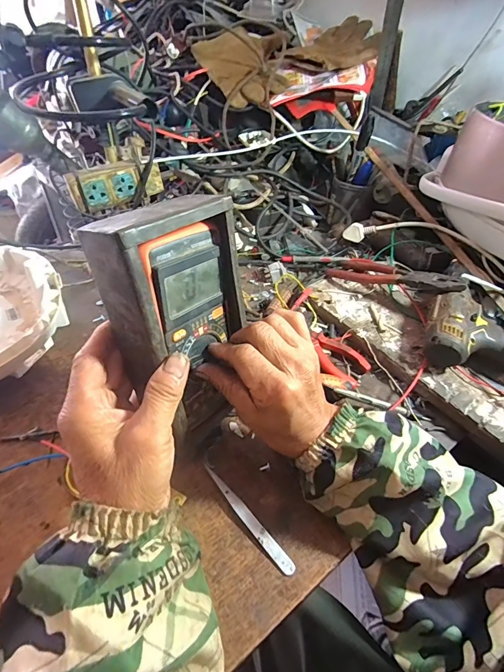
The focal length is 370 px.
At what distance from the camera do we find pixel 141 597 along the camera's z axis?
21.5cm

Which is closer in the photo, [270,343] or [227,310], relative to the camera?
[270,343]

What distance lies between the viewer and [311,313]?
53.6 centimetres

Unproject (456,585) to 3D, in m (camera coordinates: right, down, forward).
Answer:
(0.181, 0.219, 0.329)

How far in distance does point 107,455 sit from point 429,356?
0.378m

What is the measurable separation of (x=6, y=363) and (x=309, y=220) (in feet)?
1.785

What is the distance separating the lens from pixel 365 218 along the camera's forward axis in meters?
0.711

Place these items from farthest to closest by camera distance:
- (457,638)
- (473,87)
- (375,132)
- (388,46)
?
(473,87), (375,132), (388,46), (457,638)

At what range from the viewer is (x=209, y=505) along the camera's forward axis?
1.184ft

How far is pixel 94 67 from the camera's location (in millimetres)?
484

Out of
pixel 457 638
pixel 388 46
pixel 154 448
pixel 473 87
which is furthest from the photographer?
pixel 473 87

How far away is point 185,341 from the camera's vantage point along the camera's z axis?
31.0 cm

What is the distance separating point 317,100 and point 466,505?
0.730 meters

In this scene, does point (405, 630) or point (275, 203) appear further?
point (275, 203)

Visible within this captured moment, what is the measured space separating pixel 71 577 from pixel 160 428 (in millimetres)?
87

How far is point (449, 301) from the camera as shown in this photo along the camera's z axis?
460mm

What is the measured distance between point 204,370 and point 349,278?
322 millimetres

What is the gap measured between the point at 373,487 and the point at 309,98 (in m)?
0.723

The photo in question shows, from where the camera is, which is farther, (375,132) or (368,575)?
(375,132)

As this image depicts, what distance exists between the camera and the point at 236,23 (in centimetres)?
79.1

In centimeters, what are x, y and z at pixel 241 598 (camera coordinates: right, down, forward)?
(-0.7, 21.1, 31.3)

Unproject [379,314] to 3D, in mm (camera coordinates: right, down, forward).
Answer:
(185, -33, 518)

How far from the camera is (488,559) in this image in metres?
0.311
